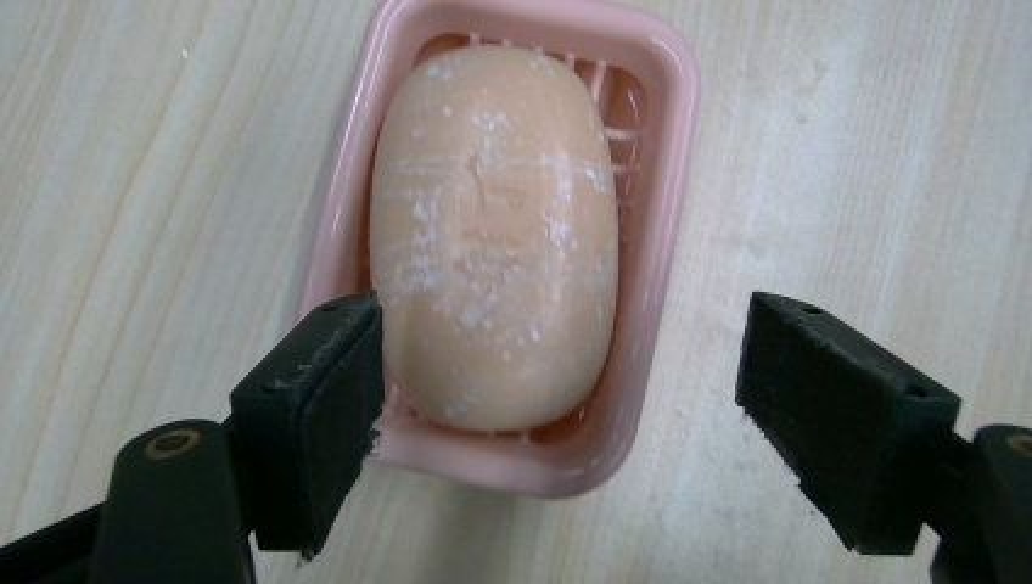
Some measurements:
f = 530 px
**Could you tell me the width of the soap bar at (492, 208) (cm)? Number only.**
5.6

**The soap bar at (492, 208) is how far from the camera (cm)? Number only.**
11.6

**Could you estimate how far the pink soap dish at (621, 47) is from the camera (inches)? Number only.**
5.3

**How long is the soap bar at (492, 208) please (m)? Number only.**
0.089

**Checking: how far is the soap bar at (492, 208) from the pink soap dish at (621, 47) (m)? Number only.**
0.058

